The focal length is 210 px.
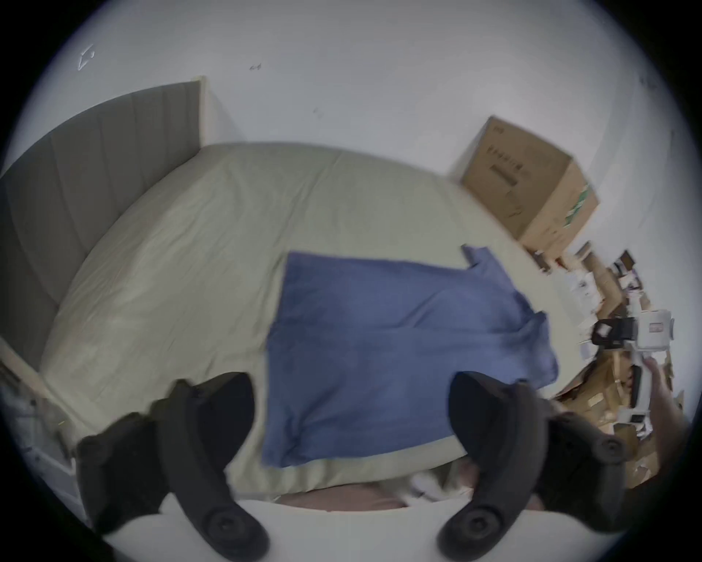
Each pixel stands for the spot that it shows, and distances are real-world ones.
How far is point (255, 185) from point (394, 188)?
1.726 feet

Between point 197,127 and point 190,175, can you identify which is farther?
point 197,127

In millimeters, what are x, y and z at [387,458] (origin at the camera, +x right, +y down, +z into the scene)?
(45, 220, 196)

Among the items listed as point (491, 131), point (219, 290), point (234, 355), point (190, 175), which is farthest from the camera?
point (491, 131)

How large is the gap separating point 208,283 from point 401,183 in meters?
0.846

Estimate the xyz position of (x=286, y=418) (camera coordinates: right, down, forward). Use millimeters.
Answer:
(-75, 156, 198)

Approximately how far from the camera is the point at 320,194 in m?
0.570

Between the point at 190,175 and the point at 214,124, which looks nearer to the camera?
the point at 190,175

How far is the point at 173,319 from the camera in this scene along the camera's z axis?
0.749 ft

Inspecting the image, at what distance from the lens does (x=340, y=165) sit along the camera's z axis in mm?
796

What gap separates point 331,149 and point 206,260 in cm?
90.0

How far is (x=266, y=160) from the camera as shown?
2.204ft

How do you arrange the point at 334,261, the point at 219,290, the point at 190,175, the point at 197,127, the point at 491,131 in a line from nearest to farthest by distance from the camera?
1. the point at 219,290
2. the point at 334,261
3. the point at 190,175
4. the point at 197,127
5. the point at 491,131

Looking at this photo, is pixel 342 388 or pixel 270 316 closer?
pixel 342 388

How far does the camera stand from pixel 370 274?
392 millimetres

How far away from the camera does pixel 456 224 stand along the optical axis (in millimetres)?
717

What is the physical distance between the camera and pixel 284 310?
0.297m

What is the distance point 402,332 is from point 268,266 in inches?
9.85

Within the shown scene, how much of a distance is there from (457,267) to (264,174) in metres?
0.647

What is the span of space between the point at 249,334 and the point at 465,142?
4.497 feet

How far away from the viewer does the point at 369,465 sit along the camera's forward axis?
0.613ft

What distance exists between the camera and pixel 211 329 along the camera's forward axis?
243mm

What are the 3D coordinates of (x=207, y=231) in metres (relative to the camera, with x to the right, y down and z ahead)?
(-0.298, -0.104, 0.355)
